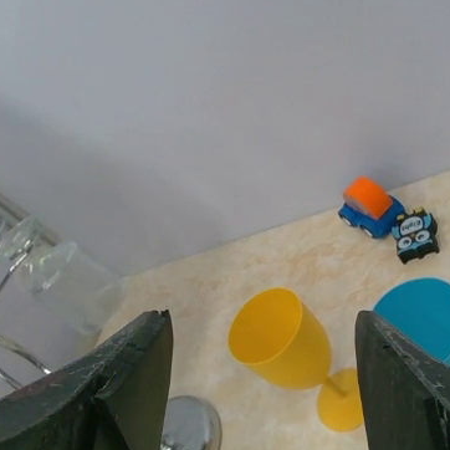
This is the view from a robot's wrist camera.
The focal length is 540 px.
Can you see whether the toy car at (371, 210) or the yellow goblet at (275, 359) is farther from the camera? The toy car.
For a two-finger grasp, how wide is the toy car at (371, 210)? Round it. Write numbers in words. Eight centimetres.
